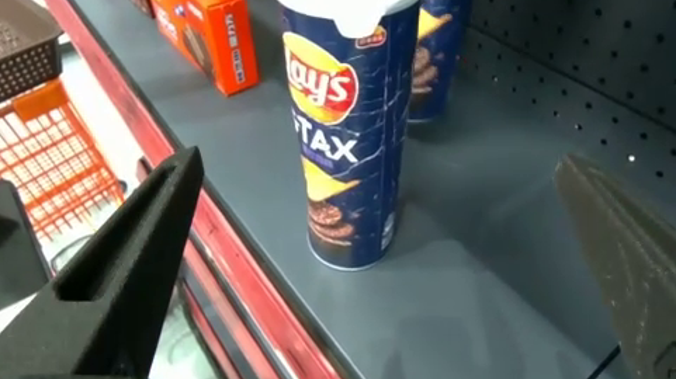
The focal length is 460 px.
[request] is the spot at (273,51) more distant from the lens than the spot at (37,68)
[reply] no
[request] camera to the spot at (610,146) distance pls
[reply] Around 38.5 cm.
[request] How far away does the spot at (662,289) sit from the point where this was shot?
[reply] 7.9 cm from the camera.
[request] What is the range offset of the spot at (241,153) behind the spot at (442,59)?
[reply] My estimate is 9.9 cm.
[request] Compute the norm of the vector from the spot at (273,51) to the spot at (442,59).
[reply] I get 26.3 cm.
